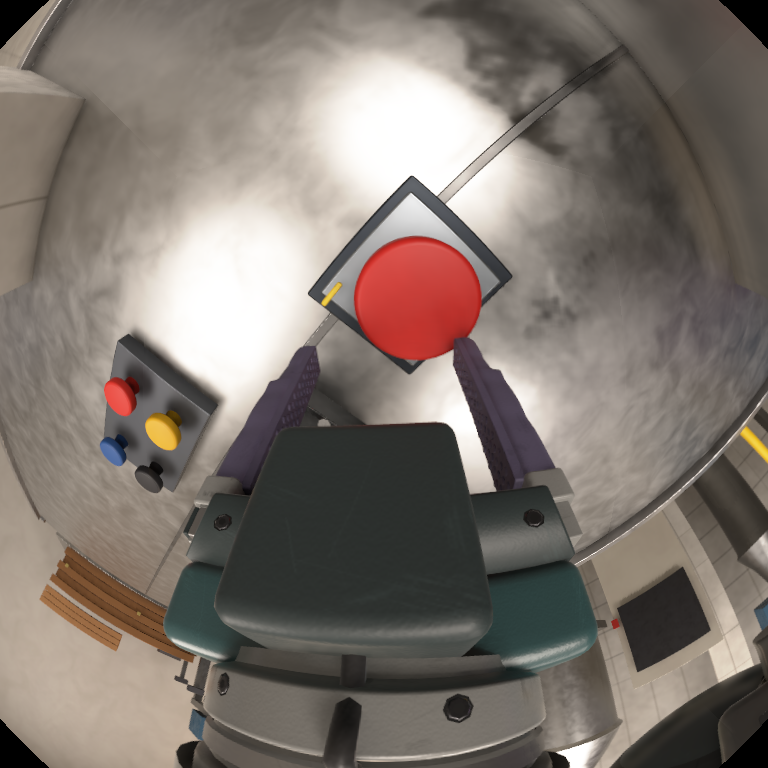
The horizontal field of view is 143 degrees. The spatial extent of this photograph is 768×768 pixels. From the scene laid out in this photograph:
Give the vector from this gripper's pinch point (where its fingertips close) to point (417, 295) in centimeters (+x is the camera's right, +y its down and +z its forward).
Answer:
(1.6, -2.9, -1.8)

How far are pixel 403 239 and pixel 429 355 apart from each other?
64 mm

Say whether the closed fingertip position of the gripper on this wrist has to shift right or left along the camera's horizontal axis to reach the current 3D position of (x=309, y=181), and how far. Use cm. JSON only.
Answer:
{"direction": "left", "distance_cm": 6.2}

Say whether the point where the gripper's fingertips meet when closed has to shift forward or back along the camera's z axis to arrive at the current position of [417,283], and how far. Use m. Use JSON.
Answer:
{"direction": "back", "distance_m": 0.021}

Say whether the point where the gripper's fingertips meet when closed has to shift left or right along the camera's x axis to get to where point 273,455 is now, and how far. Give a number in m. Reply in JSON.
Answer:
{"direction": "left", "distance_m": 0.018}

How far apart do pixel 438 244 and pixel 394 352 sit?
2.45 inches

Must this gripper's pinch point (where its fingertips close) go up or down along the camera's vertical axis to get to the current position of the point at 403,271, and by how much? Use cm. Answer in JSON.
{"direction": "up", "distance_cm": 3.9}

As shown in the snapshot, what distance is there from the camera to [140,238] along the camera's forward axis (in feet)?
0.73

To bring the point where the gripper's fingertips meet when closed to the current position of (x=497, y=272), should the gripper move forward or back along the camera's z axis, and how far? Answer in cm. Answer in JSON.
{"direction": "forward", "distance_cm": 2.7}

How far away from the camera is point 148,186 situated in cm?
19.5

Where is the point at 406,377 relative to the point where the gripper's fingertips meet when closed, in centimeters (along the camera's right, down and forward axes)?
(2.2, 1.0, 13.7)

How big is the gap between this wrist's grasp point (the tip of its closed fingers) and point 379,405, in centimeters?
15.9

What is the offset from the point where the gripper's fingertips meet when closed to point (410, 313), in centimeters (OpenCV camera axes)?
(1.3, -2.0, -1.3)

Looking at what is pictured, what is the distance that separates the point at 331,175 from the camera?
0.21m

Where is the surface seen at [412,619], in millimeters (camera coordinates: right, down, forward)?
(3, 23, 24)

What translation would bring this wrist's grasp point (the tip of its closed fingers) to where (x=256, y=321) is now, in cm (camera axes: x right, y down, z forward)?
(-12.4, -4.4, 10.7)

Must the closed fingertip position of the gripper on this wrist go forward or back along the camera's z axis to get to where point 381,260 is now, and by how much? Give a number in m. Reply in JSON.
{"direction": "back", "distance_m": 0.026}

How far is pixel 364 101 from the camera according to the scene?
17.3cm

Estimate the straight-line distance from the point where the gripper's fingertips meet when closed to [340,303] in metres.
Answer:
0.06

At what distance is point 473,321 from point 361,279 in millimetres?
63
